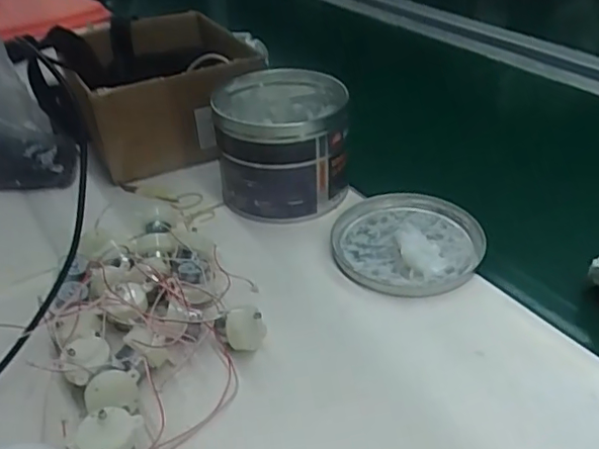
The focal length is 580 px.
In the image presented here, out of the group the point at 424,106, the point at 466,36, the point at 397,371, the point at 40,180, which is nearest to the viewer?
the point at 397,371

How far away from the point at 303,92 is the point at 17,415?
39.2cm

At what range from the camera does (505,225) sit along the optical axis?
5.309ft

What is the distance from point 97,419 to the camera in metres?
0.35

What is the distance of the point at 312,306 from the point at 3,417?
0.740ft

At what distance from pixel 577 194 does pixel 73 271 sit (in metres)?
1.35

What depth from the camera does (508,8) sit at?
3.818 feet

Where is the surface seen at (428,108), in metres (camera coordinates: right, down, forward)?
(0.292, -0.262, 1.304)

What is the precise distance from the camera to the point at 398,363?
0.40 meters

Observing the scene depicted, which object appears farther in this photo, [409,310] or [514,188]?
[514,188]

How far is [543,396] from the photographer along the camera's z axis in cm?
38.1

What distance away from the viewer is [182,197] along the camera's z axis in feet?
1.88

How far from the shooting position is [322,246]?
20.18 inches

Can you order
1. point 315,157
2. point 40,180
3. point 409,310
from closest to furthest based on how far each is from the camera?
point 409,310 < point 315,157 < point 40,180

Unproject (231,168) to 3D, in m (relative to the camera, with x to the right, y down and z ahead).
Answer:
(-0.063, -0.051, 0.528)

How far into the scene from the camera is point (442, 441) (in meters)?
0.36

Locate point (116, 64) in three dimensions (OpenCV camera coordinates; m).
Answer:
(-0.218, -0.191, 0.687)

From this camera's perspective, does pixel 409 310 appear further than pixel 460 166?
No

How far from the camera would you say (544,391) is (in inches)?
15.11

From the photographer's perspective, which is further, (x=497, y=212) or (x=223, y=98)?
(x=497, y=212)

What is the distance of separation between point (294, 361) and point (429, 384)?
9.5 cm

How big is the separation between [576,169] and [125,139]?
3.679ft

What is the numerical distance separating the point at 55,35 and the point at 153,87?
160 mm
